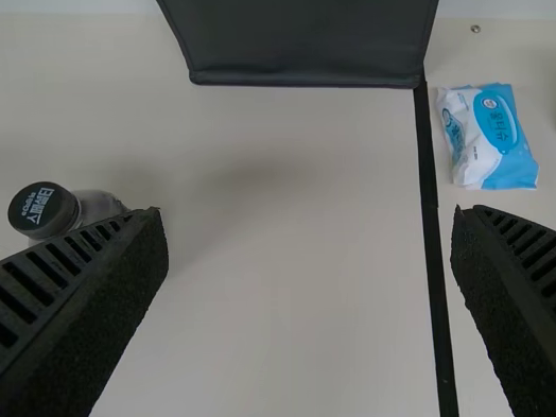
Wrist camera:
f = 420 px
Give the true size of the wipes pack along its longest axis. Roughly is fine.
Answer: 5 inches.
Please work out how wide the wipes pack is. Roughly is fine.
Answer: 3 inches.
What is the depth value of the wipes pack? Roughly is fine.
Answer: 17 inches.
